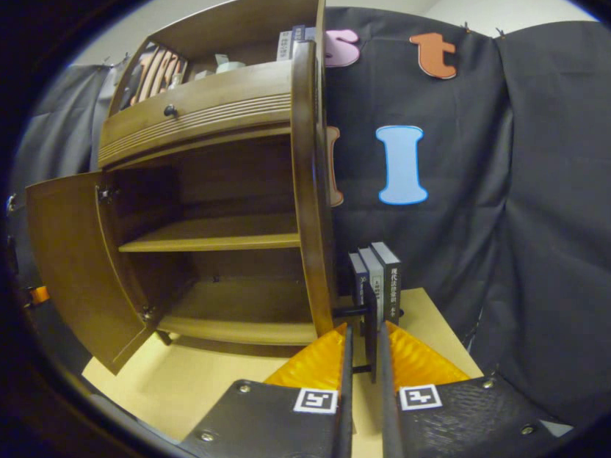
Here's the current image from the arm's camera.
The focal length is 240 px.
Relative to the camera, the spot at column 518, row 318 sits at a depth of 60.2cm.
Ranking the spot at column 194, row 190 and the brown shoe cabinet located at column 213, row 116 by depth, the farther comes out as the spot at column 194, row 190.
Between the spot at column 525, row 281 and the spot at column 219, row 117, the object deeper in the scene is the spot at column 525, row 281.
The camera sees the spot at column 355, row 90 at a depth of 67.6cm.
